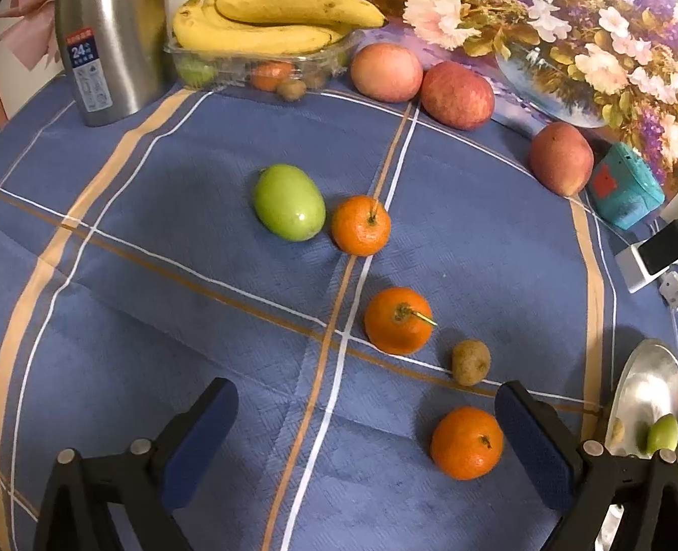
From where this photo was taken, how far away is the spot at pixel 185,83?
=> ~25.4 centimetres
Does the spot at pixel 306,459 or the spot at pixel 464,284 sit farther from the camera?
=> the spot at pixel 464,284
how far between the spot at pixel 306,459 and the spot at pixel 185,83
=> ~35.4 centimetres
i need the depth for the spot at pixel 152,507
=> ~4.3 centimetres
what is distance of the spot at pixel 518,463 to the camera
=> ~14.6 centimetres
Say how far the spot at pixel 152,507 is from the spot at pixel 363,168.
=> ~23.6 centimetres
